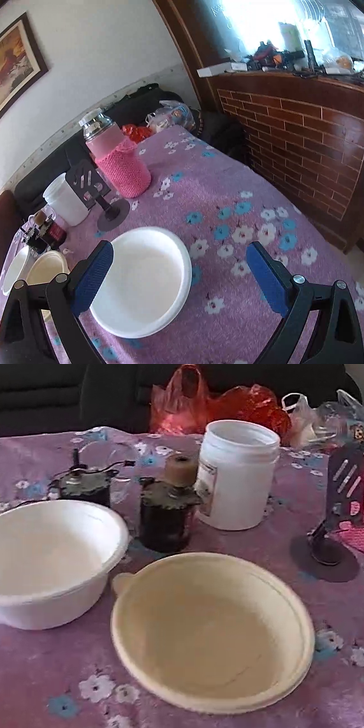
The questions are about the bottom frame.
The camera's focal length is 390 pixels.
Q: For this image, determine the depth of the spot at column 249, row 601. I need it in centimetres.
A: 32.7 centimetres or so.
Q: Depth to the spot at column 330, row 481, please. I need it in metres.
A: Maybe 0.368 metres.
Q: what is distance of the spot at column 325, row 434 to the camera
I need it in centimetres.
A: Maybe 113.9 centimetres.
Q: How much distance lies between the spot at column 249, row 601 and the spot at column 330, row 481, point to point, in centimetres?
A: approx 14.9 centimetres
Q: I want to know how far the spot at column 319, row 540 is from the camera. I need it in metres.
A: The spot at column 319, row 540 sits about 0.432 metres away.
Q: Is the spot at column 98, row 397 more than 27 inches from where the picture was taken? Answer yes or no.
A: Yes.
